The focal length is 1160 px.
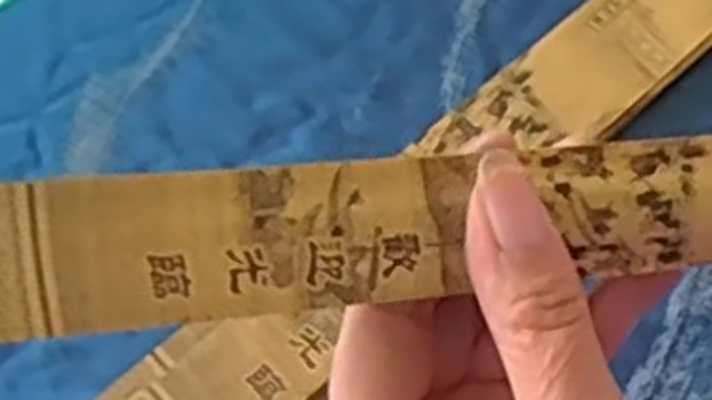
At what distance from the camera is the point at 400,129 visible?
0.330 meters

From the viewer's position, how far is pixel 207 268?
23.1cm

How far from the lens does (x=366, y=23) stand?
1.119 ft

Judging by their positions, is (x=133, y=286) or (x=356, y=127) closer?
(x=133, y=286)

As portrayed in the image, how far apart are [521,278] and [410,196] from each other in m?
0.028

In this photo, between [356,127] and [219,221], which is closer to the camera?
[219,221]

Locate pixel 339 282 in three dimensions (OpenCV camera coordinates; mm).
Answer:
(-3, 16, 232)

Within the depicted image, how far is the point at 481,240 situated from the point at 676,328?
0.102m

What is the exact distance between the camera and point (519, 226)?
0.726 ft

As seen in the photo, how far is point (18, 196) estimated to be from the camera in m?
0.228

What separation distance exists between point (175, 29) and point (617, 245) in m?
0.170

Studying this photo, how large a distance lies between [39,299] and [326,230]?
5.4cm

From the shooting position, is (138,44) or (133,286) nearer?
(133,286)

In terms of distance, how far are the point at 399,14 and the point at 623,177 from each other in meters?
0.127

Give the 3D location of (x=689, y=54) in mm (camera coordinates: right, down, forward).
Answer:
(92, -40, 312)

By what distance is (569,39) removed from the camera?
12.55 inches

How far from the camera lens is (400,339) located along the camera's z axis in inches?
9.22

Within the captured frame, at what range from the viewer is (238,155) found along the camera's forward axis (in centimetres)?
33.8

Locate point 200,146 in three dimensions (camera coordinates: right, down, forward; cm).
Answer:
(-4.3, -1.5, 34.1)

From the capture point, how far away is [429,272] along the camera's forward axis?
23.3 cm
